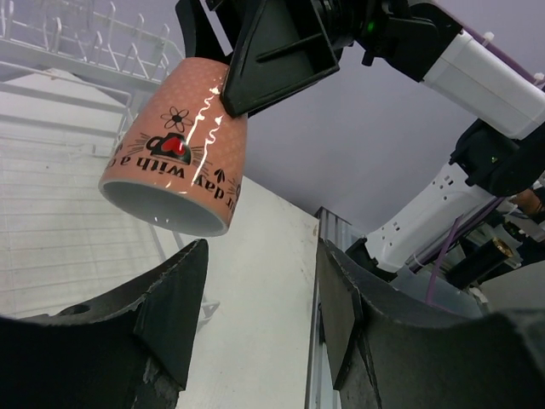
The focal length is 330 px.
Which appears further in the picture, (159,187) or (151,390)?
(159,187)

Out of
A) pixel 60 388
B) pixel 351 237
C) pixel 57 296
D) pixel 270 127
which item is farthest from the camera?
pixel 351 237

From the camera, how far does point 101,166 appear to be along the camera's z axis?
589mm

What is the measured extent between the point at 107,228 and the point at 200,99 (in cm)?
41.9

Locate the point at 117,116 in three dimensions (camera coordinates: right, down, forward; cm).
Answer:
(-34.8, -19.7, 71.6)

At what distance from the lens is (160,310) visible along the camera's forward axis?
94 millimetres

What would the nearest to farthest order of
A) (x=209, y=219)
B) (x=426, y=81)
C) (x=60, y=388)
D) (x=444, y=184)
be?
(x=60, y=388) < (x=209, y=219) < (x=426, y=81) < (x=444, y=184)

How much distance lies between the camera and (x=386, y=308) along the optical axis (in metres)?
0.07

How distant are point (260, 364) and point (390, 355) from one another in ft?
1.54

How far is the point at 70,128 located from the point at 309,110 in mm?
478

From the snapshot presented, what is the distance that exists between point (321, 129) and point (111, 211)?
480 mm

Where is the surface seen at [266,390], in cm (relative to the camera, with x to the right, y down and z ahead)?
(-1.6, 25.6, 46.0)

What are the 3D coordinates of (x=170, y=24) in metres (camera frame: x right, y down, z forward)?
(-0.227, -0.388, 0.698)

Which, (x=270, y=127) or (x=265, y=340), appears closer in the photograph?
(x=265, y=340)

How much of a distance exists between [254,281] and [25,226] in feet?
1.15

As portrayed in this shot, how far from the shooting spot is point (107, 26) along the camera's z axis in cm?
46.1

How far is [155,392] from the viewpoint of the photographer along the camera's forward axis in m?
0.09

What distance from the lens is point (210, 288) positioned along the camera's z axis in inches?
20.97

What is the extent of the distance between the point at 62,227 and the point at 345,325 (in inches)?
19.72

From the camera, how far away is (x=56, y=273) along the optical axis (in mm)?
421

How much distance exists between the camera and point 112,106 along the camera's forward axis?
0.57m

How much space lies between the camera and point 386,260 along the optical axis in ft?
1.72

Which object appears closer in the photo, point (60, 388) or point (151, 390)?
point (60, 388)
